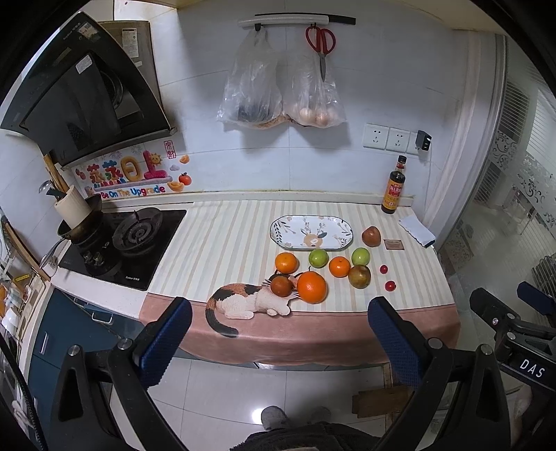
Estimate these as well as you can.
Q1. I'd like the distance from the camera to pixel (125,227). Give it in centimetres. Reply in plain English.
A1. Seen from the camera, pixel (125,227) lies at a depth of 72.7 cm.

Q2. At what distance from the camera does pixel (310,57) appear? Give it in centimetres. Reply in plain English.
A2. From the lens, pixel (310,57) is about 41.7 cm away.

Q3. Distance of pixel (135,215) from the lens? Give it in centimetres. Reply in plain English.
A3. Seen from the camera, pixel (135,215) lies at a depth of 75.5 cm.

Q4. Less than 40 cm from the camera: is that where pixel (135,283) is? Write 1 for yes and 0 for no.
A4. 0

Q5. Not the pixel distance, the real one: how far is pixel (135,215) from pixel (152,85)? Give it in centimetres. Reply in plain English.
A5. A straight line from pixel (135,215) to pixel (152,85) would be 53.4 cm long.

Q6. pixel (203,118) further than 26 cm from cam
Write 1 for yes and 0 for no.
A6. 1

